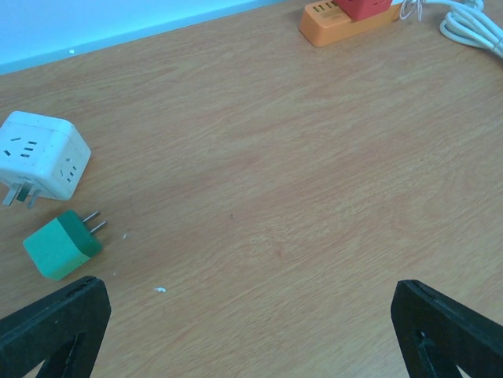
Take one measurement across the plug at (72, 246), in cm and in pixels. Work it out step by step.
Physical size ~ 4.4 cm
Opposite edges: (54, 219), (83, 262)
Size in pixels = sqrt((83 - 54)**2 + (262 - 219)**2) = 52 px
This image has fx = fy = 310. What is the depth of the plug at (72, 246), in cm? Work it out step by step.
Distance = focal length * physical size / size in pixels = 310 * 4.4 / 52 = 26.2 cm
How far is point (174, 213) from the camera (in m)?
0.297
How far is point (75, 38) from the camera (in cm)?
39.0
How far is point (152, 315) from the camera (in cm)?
25.6
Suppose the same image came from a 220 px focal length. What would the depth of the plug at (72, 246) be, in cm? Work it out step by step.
Distance = focal length * physical size / size in pixels = 220 * 4.4 / 52 = 18.6 cm
